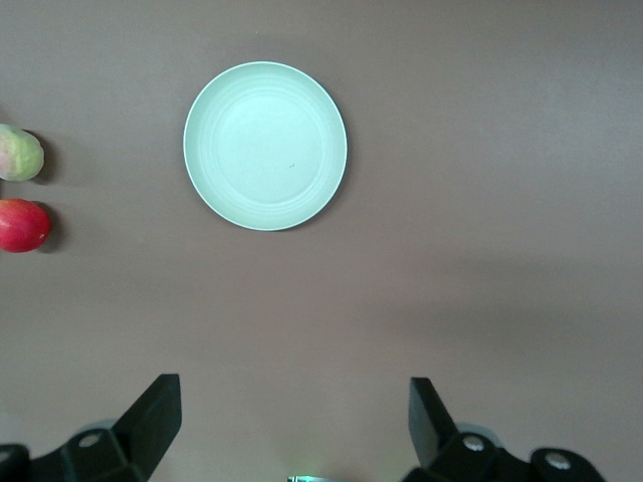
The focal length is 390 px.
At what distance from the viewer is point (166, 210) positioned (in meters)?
0.588

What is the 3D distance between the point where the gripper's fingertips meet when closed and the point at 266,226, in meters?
0.419

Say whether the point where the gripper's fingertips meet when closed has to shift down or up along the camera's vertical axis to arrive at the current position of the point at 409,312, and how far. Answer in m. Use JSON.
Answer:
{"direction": "down", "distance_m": 0.049}

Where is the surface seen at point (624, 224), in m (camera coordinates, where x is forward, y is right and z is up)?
(0.558, 0.435, 0.026)

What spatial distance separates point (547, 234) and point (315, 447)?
509mm

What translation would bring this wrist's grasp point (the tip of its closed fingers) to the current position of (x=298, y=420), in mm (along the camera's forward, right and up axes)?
(492, -32, -241)

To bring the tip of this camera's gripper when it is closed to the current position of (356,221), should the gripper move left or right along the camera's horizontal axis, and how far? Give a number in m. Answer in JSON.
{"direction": "right", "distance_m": 0.058}

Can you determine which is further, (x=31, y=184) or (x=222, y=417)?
(x=222, y=417)

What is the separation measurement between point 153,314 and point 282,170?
31.8 cm

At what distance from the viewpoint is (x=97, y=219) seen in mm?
597

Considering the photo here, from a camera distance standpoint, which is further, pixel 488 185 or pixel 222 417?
pixel 222 417

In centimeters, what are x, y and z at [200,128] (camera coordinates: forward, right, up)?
(54.1, -17.3, 16.0)

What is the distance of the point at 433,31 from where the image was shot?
20.27 inches

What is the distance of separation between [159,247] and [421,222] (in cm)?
40.2

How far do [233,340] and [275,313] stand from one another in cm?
8.6

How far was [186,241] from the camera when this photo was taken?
1.959 ft

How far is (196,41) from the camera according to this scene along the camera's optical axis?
53.4 cm

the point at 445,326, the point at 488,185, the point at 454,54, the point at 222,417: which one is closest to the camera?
the point at 454,54

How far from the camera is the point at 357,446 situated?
0.661 metres

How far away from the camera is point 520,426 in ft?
2.090

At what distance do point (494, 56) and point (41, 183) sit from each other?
26.90 inches

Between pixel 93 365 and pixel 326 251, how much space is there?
0.443 meters

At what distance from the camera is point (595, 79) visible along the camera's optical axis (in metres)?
0.517

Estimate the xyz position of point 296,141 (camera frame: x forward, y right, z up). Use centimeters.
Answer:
(54.9, -3.8, 14.3)

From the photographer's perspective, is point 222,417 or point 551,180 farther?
point 222,417

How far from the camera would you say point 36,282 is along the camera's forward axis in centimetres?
62.5

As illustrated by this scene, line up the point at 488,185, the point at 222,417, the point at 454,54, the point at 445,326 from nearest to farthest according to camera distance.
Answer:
the point at 454,54
the point at 488,185
the point at 445,326
the point at 222,417
